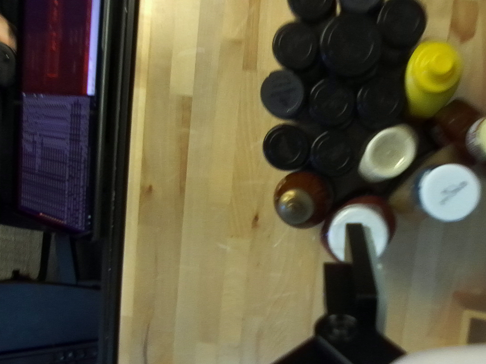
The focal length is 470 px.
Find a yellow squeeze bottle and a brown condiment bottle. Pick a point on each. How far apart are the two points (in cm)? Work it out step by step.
Yellow squeeze bottle: pixel (433, 73), depth ≈ 38.5 cm
Brown condiment bottle: pixel (304, 192), depth ≈ 40.8 cm
Offset in the image plane ≈ 14.3 cm
Depth offset = 40.8 - 38.5 = 2.3 cm
Distance = √(offset in the image plane² + depth offset²) = √(14.3² + 2.3²) = 14.5 cm
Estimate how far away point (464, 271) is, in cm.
55.5
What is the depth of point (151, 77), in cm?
55.7
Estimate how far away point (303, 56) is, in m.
0.43
